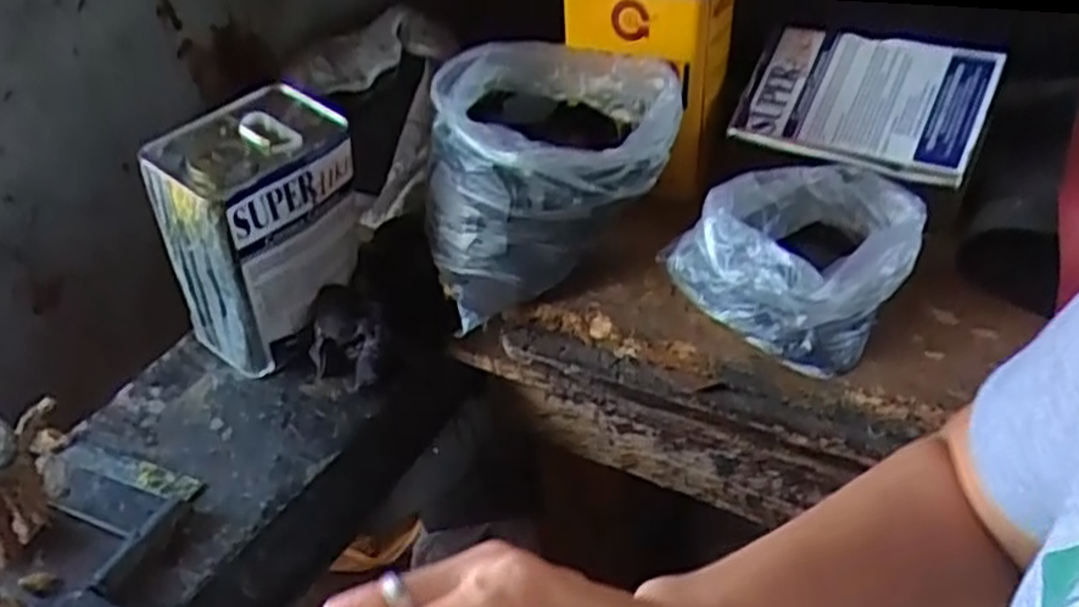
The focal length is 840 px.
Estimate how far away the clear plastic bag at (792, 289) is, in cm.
75.4
